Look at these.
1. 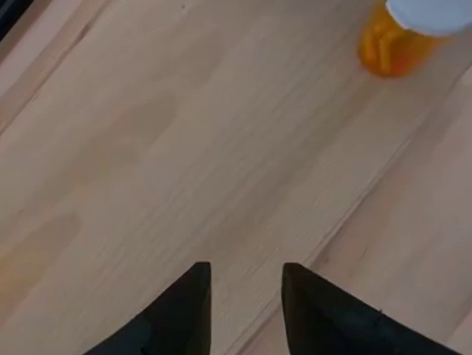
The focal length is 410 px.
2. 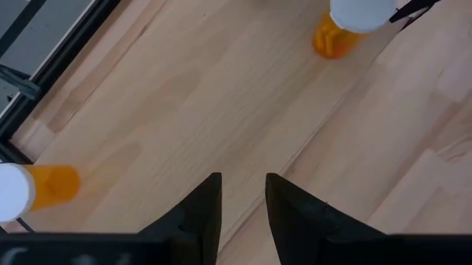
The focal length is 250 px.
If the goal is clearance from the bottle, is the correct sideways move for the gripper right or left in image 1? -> Left
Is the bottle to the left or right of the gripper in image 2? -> Right
